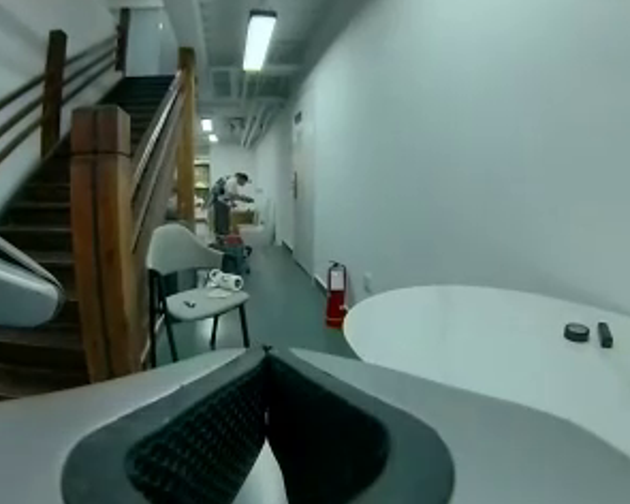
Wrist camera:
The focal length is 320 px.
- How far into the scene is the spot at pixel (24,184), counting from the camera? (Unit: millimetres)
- 2008 mm.
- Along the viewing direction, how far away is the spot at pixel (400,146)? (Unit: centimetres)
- 153.4 cm from the camera.
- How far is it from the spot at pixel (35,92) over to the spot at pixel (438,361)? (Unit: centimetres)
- approx 358.5 cm
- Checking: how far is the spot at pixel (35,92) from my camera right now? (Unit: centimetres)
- About 208.1 cm.
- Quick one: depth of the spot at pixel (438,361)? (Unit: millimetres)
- The depth is 531 mm.
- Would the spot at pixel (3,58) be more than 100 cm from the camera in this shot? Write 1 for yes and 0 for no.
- 1
